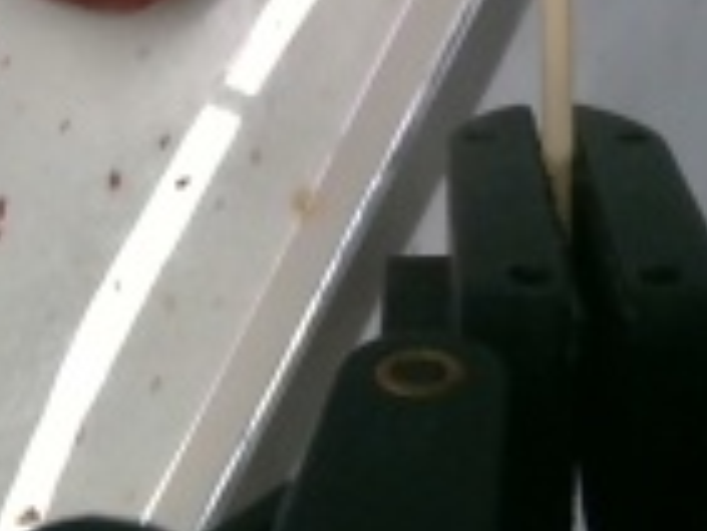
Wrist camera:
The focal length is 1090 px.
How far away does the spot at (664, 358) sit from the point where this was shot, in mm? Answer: 74
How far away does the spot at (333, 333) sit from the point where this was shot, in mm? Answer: 143
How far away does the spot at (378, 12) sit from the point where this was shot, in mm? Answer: 137
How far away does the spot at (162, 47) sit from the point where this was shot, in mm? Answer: 140
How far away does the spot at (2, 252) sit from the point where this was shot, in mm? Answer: 143
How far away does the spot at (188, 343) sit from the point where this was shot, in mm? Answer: 142
